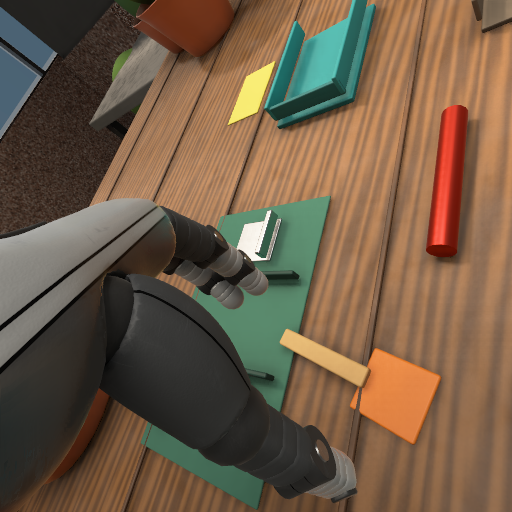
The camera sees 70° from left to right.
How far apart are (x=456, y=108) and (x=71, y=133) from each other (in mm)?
4134

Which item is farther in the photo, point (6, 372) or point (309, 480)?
point (309, 480)

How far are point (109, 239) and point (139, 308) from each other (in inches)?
0.88

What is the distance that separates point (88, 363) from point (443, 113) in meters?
0.362

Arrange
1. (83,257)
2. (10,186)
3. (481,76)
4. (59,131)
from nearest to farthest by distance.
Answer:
(83,257)
(481,76)
(10,186)
(59,131)

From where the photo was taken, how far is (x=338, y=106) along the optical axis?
1.518 ft

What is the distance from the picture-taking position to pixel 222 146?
625 mm

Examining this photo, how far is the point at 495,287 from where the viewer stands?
25.7cm

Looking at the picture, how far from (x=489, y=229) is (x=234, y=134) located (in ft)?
1.449

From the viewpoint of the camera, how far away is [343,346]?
0.311 metres

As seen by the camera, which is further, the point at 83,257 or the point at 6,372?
the point at 83,257

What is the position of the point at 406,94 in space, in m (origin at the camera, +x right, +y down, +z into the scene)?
(0.162, -0.174, 0.393)

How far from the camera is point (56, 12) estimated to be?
3.212 meters

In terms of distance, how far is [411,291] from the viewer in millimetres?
294

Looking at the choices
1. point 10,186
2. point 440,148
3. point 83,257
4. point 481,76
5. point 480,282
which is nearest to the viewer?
point 83,257

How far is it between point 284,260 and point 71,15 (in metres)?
3.875

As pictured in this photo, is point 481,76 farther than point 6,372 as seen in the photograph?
Yes

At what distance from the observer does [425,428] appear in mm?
245

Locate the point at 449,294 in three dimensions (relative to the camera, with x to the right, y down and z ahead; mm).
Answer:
(145, 29, 274)

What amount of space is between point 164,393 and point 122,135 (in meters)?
2.156

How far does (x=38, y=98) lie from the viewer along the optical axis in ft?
11.545

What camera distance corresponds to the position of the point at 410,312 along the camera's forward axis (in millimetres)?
287

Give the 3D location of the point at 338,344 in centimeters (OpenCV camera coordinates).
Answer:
(7.1, 7.6, 31.5)
